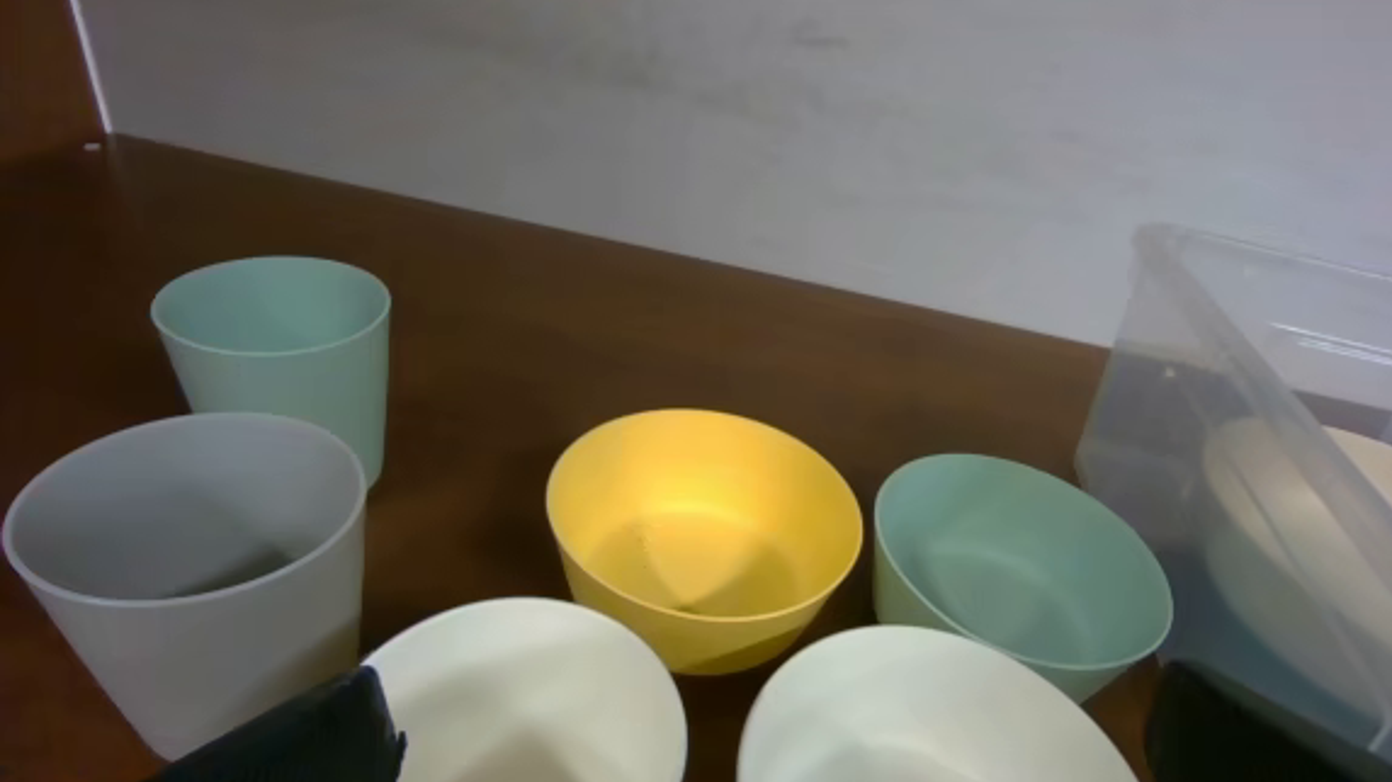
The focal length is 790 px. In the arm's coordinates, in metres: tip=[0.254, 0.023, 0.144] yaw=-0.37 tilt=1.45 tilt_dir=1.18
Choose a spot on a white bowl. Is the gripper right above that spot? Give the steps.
White bowl: pixel (926, 756)
Going straight down, the gripper lands: below the picture
Offset right in the picture: about 0.081 m
Offset up in the picture: about 0.104 m
Picture right, in the arm's axes = (cos(yaw), sin(yaw)) = (cos(-0.37), sin(-0.37)) = (0.932, -0.362)
Picture up, in the arm's axes = (-sin(yaw), cos(yaw)) = (0.362, 0.932)
Move = offset right * picture right + offset up * picture up = 0.081 * (0.932, -0.362) + 0.104 * (0.362, 0.932) = (0.113, 0.068) m
Goal = tip + move = (0.254, 0.023) + (0.113, 0.068) = (0.367, 0.091) m
Length of the move = sqrt(0.113^2 + 0.068^2) = 0.132 m
Lined up (within 0.02 m)? 0.132 >= 0.02, so no
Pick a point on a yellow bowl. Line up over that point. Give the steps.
Yellow bowl: pixel (705, 511)
Going straight down, the gripper lands: below the picture
Offset right in the picture: about -0.006 m
Offset up in the picture: about 0.219 m
Picture right, in the arm's axes = (cos(yaw), sin(yaw)) = (cos(-0.37), sin(-0.37)) = (0.932, -0.362)
Picture up, in the arm's axes = (-sin(yaw), cos(yaw)) = (0.362, 0.932)
Move = offset right * picture right + offset up * picture up = -0.006 * (0.932, -0.362) + 0.219 * (0.362, 0.932) = (0.074, 0.206) m
Goal = tip + move = (0.254, 0.023) + (0.074, 0.206) = (0.328, 0.229) m
Length of the move = sqrt(0.074^2 + 0.206^2) = 0.219 m
Lined up to begin with (within 0.02 m)? 0.219 >= 0.02, so no
